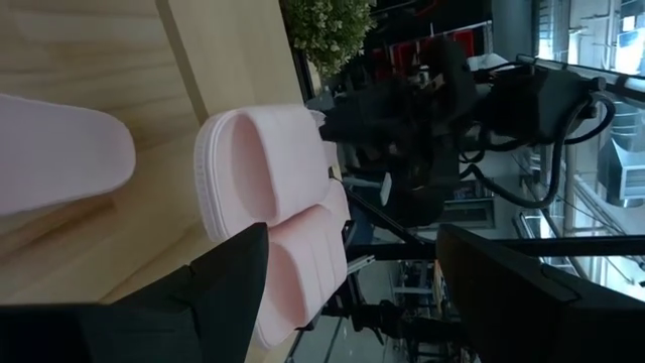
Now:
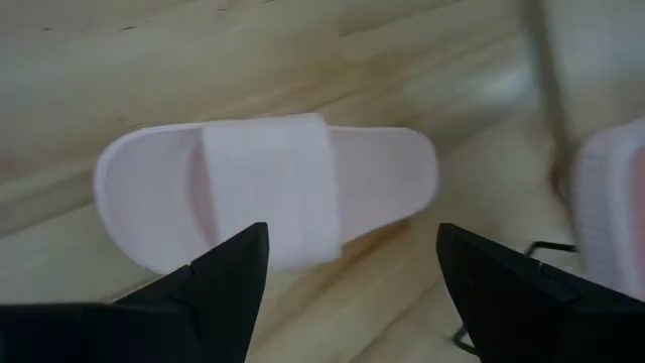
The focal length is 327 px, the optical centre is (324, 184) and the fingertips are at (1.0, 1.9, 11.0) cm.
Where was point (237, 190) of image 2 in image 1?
out of view
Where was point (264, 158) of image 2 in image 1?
out of view
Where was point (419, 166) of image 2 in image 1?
[112, 147]
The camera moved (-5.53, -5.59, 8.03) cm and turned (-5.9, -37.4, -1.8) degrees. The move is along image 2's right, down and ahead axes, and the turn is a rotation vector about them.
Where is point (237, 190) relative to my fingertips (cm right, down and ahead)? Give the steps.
In image 1: out of view, so can't triangulate
Depth ≈ 17.6 cm
Right of the camera = (x - centre x) × depth / focal length = (237 - 324) × 17.6 / 327 = -4.7 cm
Down from the camera = (y - centre y) × depth / focal length = (190 - 184) × 17.6 / 327 = 0.3 cm
From the fingertips = (right, down, depth) - fingertips = (-4.7, 0.3, 17.6) - (1.0, 1.9, 11.0) = (-5.7, -1.6, 6.6) cm
Between the fingers? no
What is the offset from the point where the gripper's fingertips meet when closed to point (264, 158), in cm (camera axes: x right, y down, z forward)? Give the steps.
In image 1: out of view, so can't triangulate
Depth ≈ 18.1 cm
Right of the camera = (x - centre x) × depth / focal length = (264 - 324) × 18.1 / 327 = -3.3 cm
Down from the camera = (y - centre y) × depth / focal length = (158 - 184) × 18.1 / 327 = -1.4 cm
From the fingertips = (right, down, depth) - fingertips = (-3.3, -1.4, 18.1) - (1.0, 1.9, 11.0) = (-4.3, -3.3, 7.1) cm
Between the fingers? no
